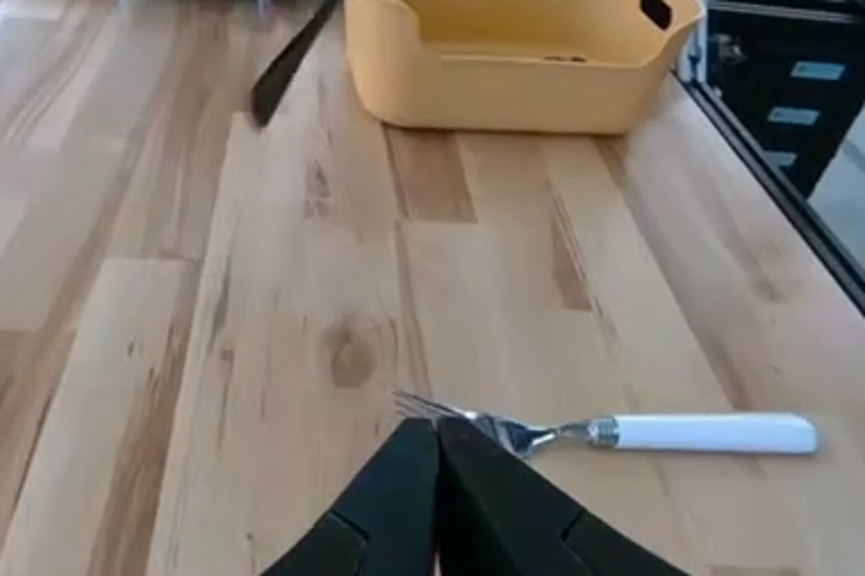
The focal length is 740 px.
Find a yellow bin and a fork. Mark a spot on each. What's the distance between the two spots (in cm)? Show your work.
Yellow bin: pixel (517, 30), depth ≈ 53.0 cm
Fork: pixel (770, 433), depth ≈ 28.4 cm
Difference across the image ≈ 25.9 cm
Depth difference = 53.0 − 28.4 = 24.6 cm
Distance = √(difference across the image² + depth difference²) = √(25.9² + 24.6²) = 35.7 cm
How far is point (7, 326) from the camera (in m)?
0.29
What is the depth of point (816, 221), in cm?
41.6
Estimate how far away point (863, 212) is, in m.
2.11
